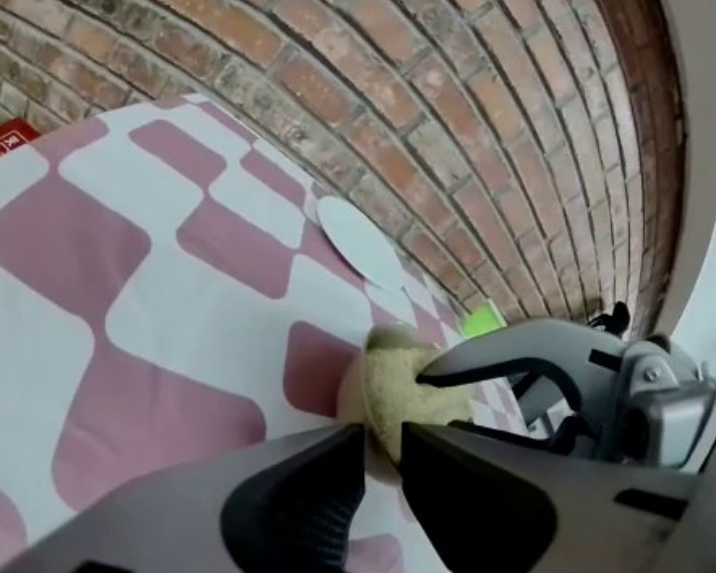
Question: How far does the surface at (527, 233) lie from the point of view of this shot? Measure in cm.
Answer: About 44.1 centimeters.

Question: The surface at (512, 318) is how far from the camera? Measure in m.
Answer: About 0.628 meters.

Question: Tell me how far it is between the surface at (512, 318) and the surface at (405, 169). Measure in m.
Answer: About 0.536 meters.

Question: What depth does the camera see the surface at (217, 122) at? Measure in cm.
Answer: About 25.5 centimeters.

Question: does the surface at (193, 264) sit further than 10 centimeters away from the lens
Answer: Yes.

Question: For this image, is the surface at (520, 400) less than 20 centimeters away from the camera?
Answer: No.

